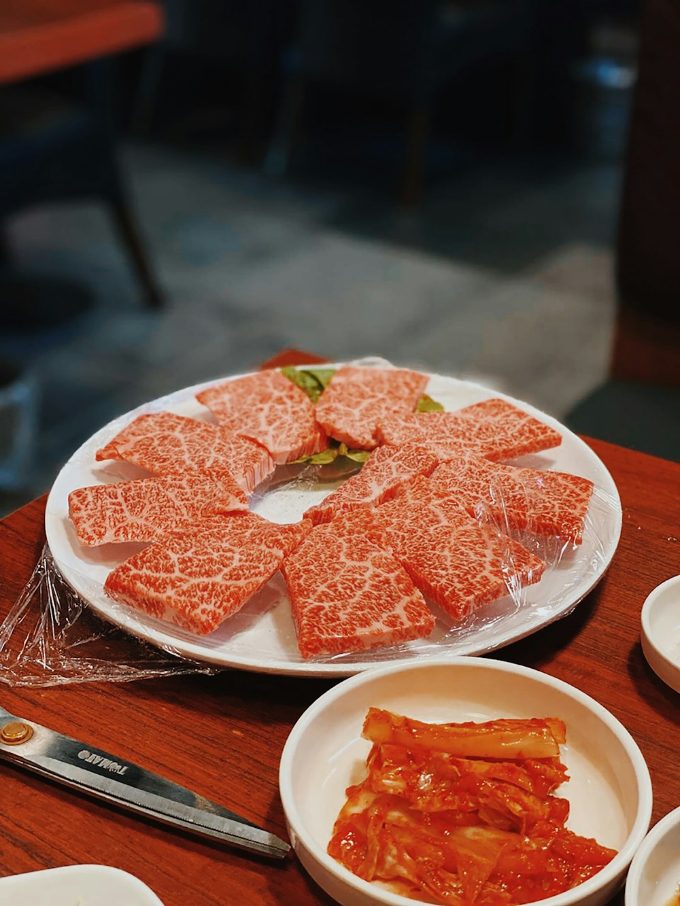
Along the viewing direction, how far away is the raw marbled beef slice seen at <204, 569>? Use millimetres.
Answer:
around 730 mm
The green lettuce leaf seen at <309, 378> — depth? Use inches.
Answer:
around 35.4 in
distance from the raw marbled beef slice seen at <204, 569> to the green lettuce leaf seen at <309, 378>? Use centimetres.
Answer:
around 20.0 cm
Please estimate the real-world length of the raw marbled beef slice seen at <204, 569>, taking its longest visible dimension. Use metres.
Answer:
around 0.098 m
